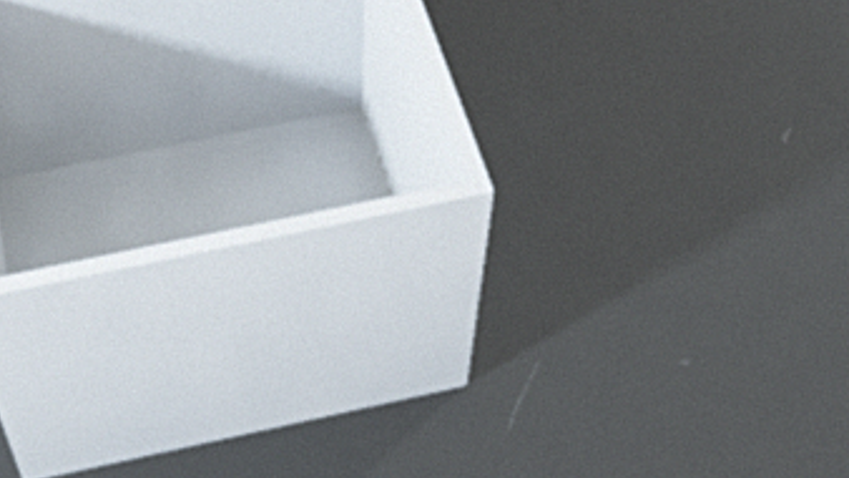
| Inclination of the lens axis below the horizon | 57 deg |
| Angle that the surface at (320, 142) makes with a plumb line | 90 deg |
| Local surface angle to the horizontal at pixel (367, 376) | 90 deg |
